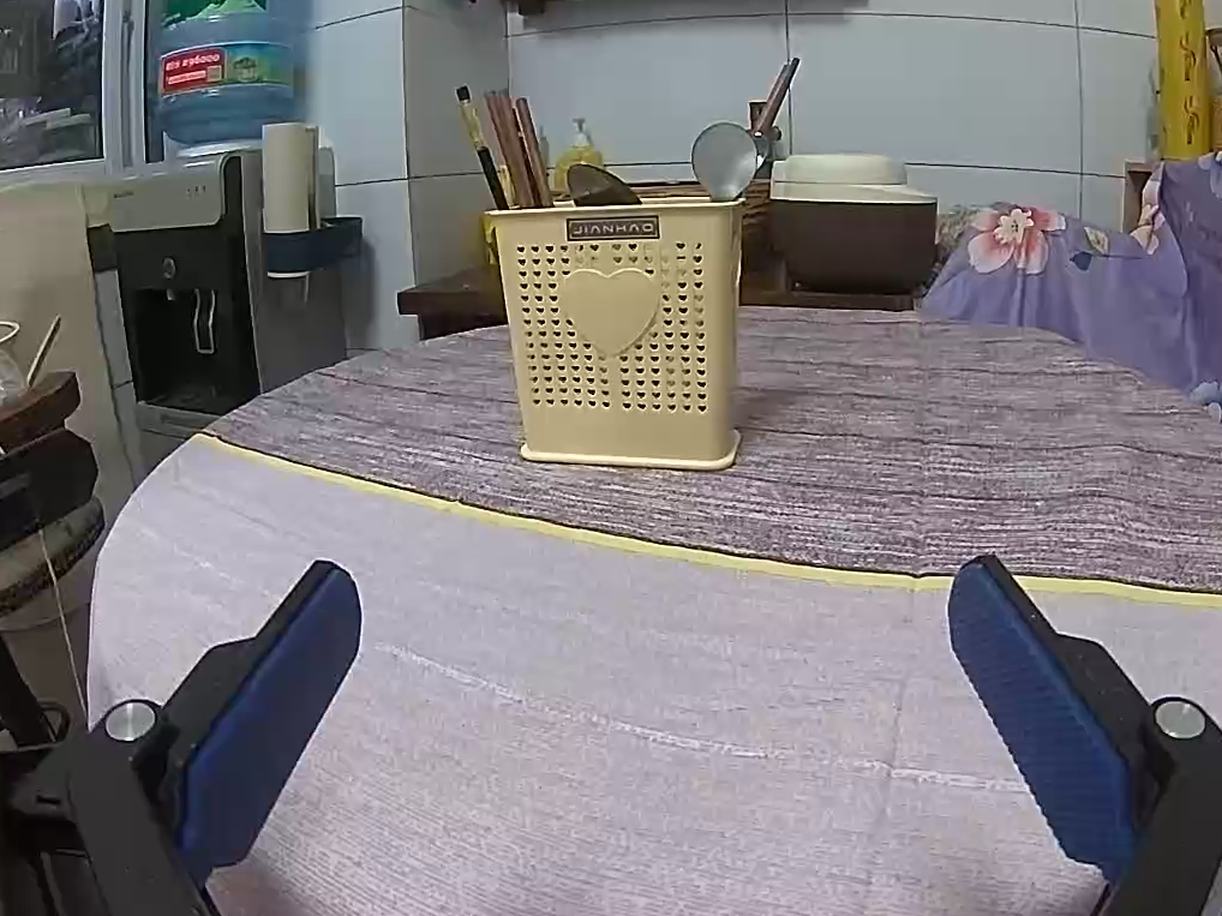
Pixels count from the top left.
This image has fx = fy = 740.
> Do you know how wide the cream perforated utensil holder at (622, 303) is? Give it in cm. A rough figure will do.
Best guess: 13 centimeters.
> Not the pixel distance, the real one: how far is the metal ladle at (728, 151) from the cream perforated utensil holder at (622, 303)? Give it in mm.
It comes to 102 millimeters.
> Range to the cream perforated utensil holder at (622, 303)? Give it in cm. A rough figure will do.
Close to 41 centimeters.
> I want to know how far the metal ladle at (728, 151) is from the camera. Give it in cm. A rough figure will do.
I'd estimate 39 centimeters.
